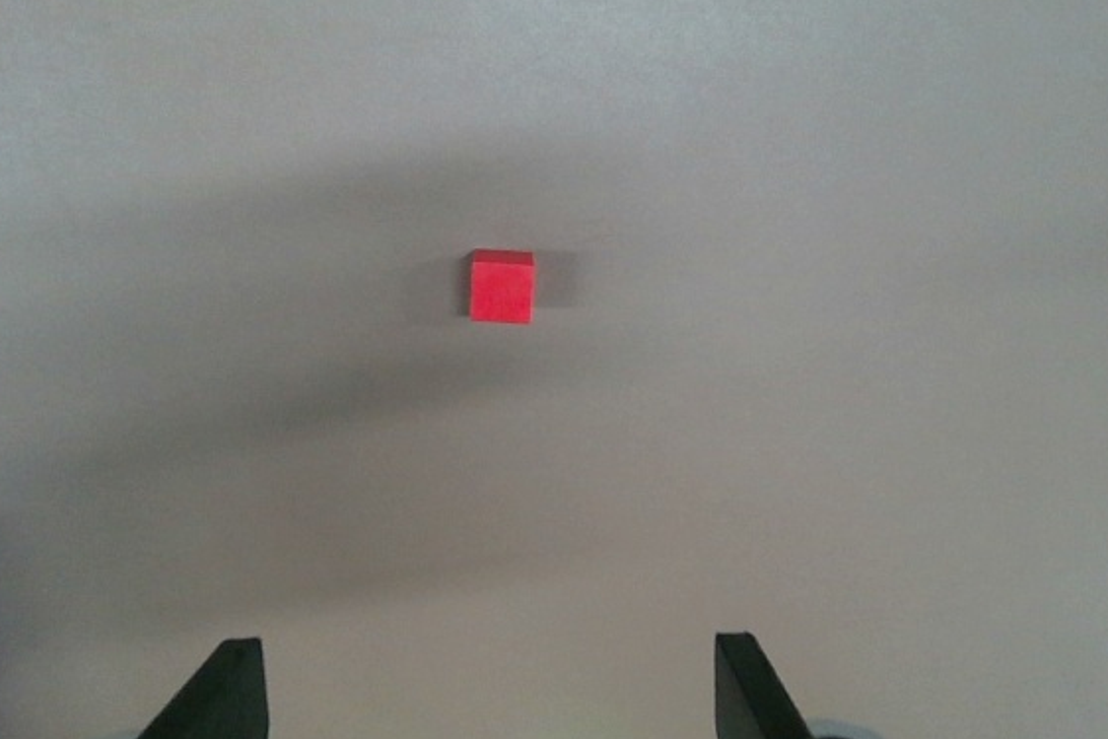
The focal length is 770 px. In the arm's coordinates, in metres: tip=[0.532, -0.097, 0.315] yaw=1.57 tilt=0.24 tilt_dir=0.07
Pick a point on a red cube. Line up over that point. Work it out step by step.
Red cube: at (501, 286)
Going straight down, the gripper lands at: (509, 303)
Offset right in the image ≈ -0.004 m
Offset up in the image ≈ 0.010 m
Image right, in the arm's axes = (cos(yaw), sin(yaw)) = (cos(1.57), sin(1.57)) = (0.001, 1.000)
Image up, in the arm's axes = (-sin(yaw), cos(yaw)) = (-1.000, 0.001)
Move = offset right × image right + offset up × image up = -0.004 × (0.001, 1.000) + 0.010 × (-1.000, 0.001) = (-0.010, -0.004) m
New position = tip + move = (0.532, -0.097) + (-0.010, -0.004) = (0.522, -0.101) m
Distance to move = √((-0.010)² + (-0.004)²) = 0.011 m
Lined up already (within 0.02 m)? 0.011 < 0.02, so yes
